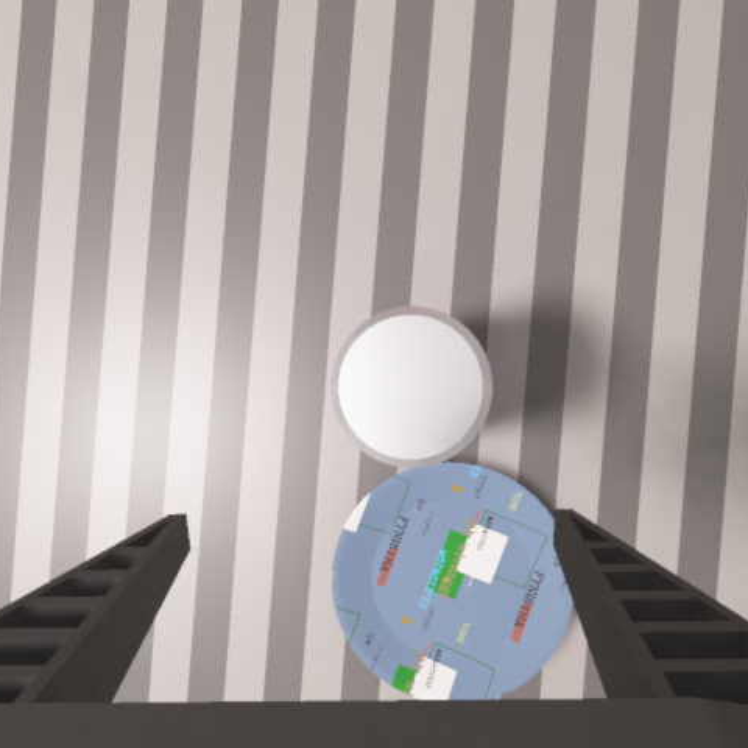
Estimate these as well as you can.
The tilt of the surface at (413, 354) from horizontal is 0 degrees.
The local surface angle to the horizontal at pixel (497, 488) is 21 degrees.
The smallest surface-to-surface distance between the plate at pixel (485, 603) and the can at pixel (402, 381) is 1.3 centimetres.
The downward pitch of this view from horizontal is 83 degrees.
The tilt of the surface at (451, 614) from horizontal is 0 degrees.
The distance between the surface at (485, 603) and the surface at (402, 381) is 18.1 centimetres.
